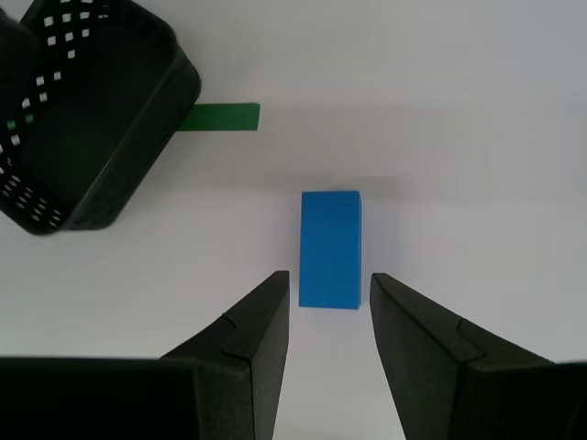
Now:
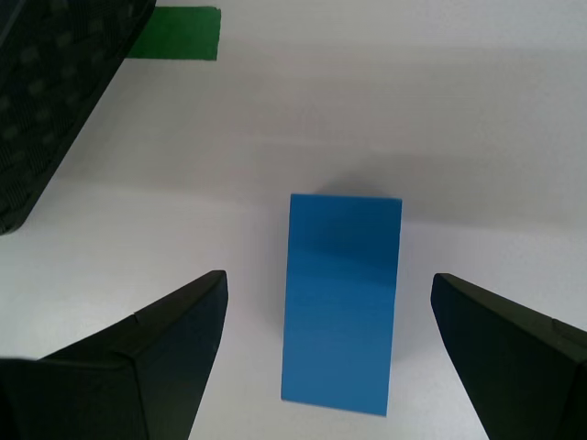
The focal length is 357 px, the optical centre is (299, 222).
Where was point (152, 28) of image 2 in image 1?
[219, 114]
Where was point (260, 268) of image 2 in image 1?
[282, 248]
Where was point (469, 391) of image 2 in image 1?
on the gripper
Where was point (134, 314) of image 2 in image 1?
on the gripper
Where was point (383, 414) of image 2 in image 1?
[356, 308]
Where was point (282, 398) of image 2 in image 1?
[299, 305]
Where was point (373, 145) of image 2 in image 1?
[347, 173]
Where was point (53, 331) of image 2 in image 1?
[142, 302]
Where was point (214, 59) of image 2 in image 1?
[256, 129]
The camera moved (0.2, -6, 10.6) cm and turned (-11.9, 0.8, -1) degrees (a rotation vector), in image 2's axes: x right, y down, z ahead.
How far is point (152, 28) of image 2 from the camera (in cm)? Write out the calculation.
In image 1: (219, 114)
Lens distortion: small
Without the rotation = (219, 114) rotated by (11.9, -0.8, 1) degrees = (209, 24)
Disparity in x = 209 - 152 = 57 px
Pixels from centre = 209 - 299 = -90 px
Depth = (focal length × move right - pixels from centre × move ahead) / disparity = (357 × 0.2 - (-90) × 10.6) / 57 = (71.4 - (-954)) / 57 = 1025.4 / 57 = 18.0 cm
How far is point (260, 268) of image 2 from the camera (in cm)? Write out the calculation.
In image 1: (282, 248)
Lens distortion: small
Without the rotation = (282, 248) rotated by (11.9, -0.8, 1) degrees = (277, 173)
Disparity in y = 173 - 268 = -95 px
Pixels from centre = 173 - 222 = -49 px
Depth = (focal length × move down - pixels from centre × move ahead) / disparity = (357 × (-6) - (-49) × 10.6) / (-95) = (-2142 - (-519.4)) / (-95) = -1622.6 / (-95) = 17.1 cm
